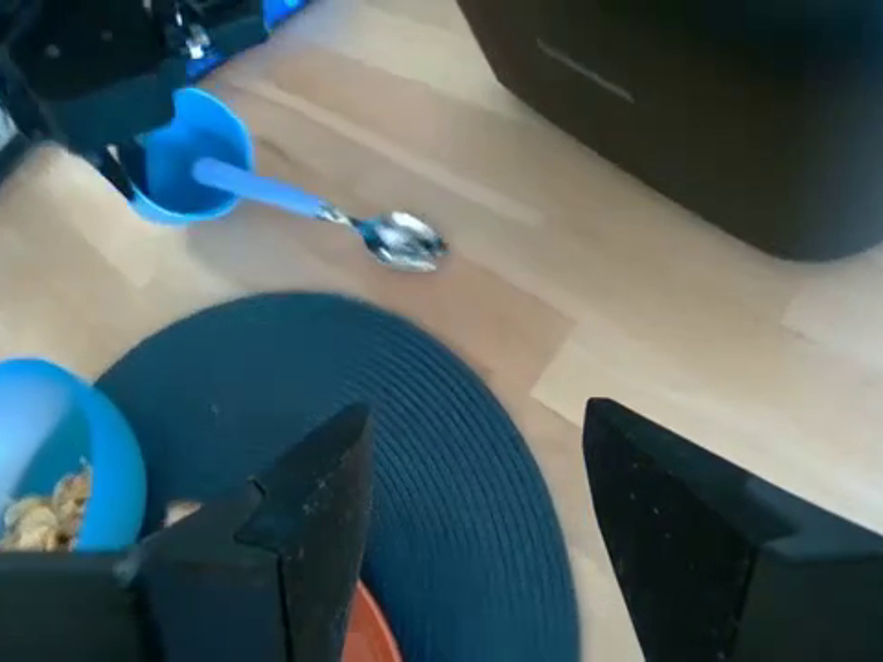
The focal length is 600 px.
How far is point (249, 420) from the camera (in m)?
0.36
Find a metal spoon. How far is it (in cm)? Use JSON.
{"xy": [407, 245], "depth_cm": 35.6}
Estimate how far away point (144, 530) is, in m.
0.36
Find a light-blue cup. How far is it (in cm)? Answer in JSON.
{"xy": [206, 131], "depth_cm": 36.7}
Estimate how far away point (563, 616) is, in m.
0.26
